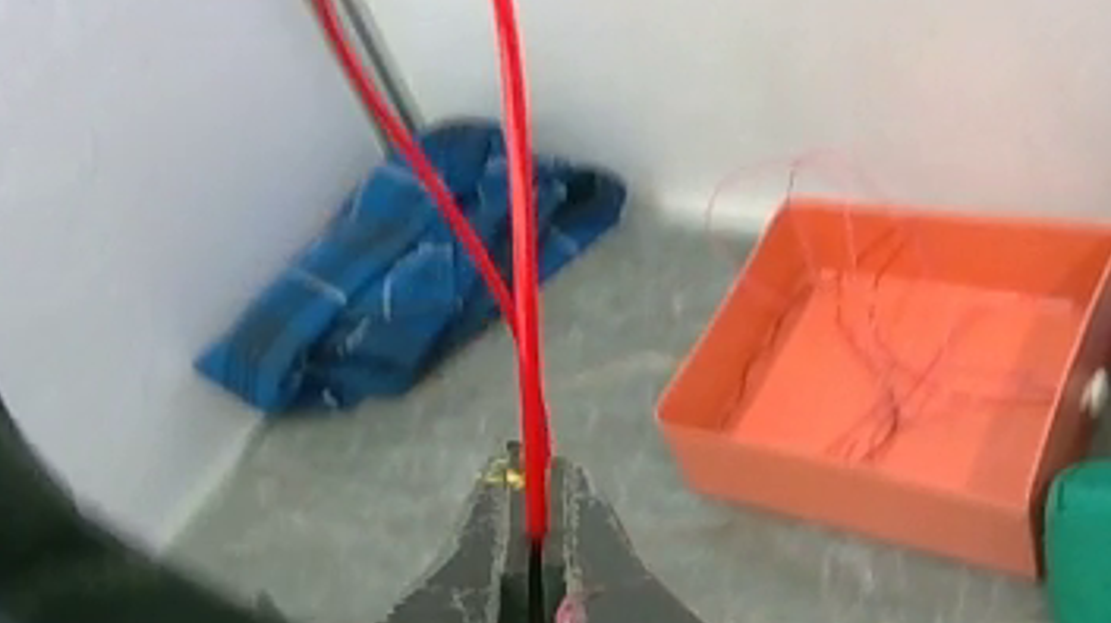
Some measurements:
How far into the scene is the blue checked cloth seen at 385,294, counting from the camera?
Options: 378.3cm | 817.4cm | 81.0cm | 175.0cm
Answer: 81.0cm
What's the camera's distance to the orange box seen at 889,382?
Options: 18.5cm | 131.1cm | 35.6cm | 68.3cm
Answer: 68.3cm
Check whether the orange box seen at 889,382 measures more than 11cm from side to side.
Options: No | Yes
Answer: Yes
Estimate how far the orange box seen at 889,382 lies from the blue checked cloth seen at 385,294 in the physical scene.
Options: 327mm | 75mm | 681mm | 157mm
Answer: 327mm
